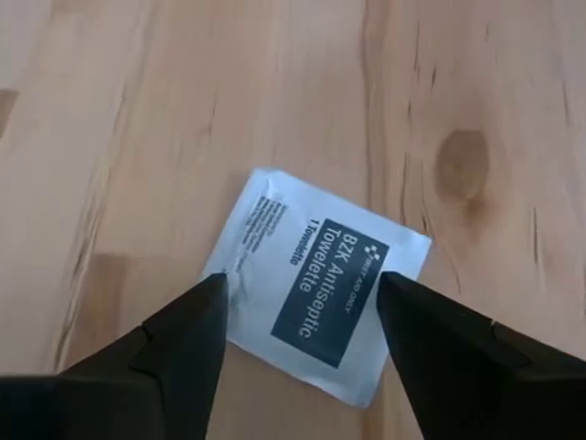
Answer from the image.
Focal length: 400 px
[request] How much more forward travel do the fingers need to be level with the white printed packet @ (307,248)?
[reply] 0.007 meters
